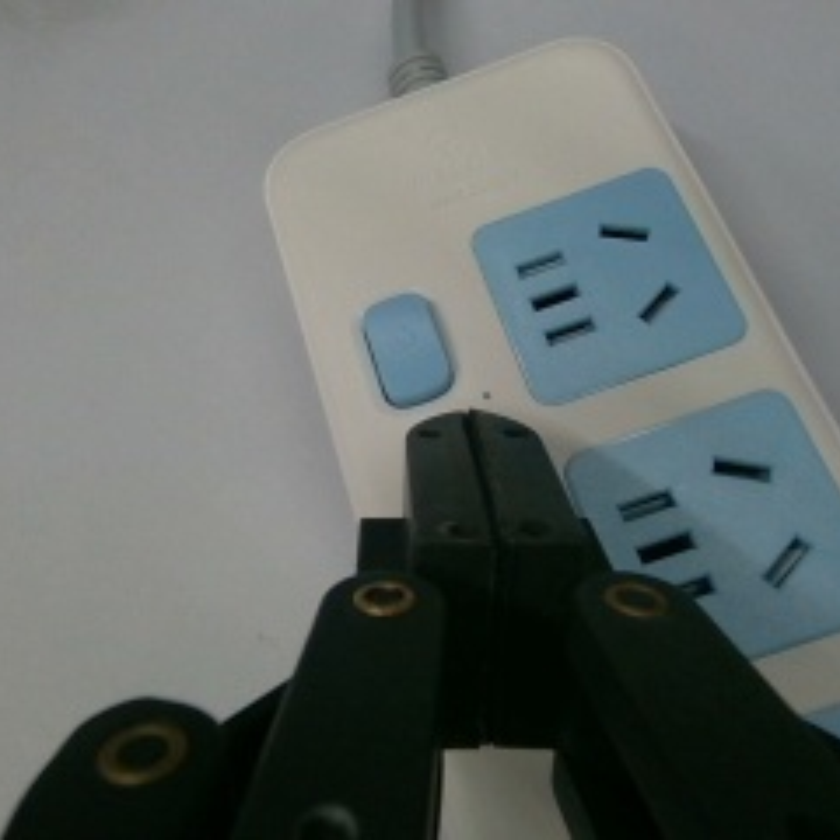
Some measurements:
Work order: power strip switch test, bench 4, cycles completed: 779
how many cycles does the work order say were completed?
The work order says 779 cycles were completed.
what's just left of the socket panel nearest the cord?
The power strip's switch is just left of that panel.
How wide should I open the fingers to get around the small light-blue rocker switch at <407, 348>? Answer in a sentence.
Side to side, the width of the small light-blue rocker switch at <407, 348> is about 1.2 cm.
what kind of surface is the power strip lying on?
A plain, pale flat surface
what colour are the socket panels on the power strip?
Light blue
